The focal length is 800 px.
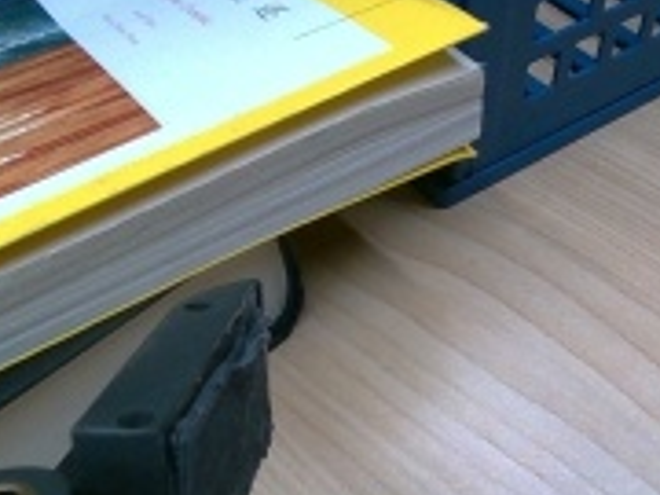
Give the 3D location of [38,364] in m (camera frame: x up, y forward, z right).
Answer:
(-0.021, 0.147, -0.051)

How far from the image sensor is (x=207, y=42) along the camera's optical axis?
17.1 centimetres

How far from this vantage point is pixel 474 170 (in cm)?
22.1

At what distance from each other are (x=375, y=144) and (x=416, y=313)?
0.170ft

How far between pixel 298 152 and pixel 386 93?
0.87 inches

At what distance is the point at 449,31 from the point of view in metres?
0.162

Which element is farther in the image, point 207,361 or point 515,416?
point 515,416

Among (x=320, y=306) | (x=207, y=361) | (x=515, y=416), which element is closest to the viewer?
(x=207, y=361)

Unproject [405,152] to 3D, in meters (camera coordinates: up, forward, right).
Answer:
(0.020, 0.170, 0.017)

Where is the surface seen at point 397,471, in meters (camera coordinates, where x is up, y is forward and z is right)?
(-0.048, 0.169, 0.015)

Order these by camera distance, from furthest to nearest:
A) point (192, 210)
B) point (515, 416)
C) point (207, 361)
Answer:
point (515, 416)
point (192, 210)
point (207, 361)

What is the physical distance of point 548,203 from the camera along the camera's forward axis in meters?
0.221

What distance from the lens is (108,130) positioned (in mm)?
151

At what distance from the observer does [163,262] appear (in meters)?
0.151

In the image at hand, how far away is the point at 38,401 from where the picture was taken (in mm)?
151

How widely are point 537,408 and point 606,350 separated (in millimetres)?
25

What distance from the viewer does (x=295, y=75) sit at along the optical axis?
156 millimetres

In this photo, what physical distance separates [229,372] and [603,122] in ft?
0.627

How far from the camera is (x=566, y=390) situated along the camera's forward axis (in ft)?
0.589

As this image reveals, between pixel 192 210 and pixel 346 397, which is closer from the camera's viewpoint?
pixel 192 210

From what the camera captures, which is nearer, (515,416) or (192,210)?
(192,210)

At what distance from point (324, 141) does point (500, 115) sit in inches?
2.96

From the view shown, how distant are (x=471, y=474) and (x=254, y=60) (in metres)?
0.097
